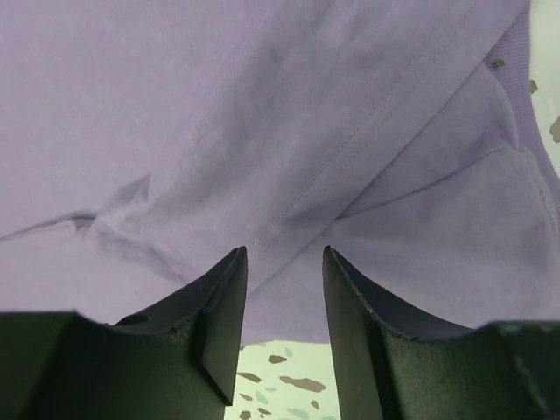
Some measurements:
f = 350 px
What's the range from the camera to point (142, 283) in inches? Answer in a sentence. Point (142, 283) has a depth from the camera of 8.9 inches.
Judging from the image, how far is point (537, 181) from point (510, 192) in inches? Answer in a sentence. Point (537, 181) and point (510, 192) are 0.4 inches apart.
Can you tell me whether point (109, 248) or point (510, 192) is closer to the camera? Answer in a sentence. From the camera's viewpoint, the closer of point (109, 248) and point (510, 192) is point (510, 192).
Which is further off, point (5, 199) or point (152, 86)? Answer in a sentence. Ranking point (5, 199) and point (152, 86) by depth, the farther comes out as point (5, 199).
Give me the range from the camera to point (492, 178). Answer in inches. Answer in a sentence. Point (492, 178) lies at roughly 5.6 inches from the camera.
